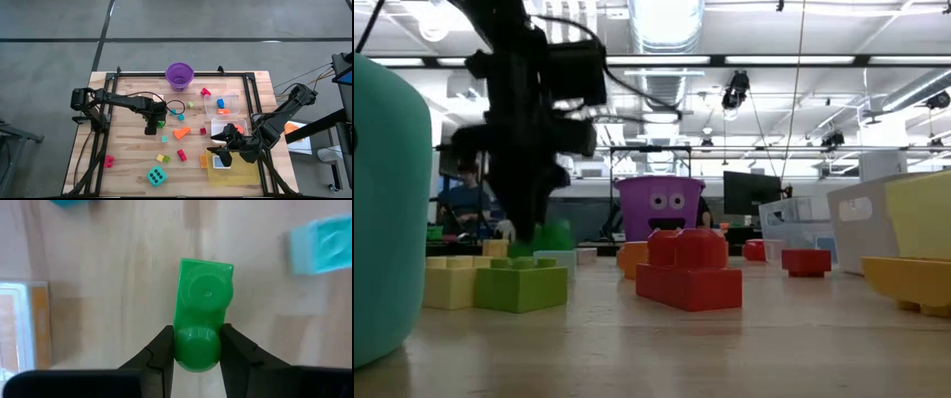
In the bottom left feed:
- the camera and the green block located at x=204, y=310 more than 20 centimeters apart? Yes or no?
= no
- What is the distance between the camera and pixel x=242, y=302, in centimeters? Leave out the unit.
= 13.5
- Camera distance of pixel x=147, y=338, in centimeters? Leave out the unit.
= 13.6
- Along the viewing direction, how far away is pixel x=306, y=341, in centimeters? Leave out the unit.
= 14.3
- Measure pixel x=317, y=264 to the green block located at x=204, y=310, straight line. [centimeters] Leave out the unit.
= 8.2
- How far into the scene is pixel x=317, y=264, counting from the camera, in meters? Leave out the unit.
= 0.112
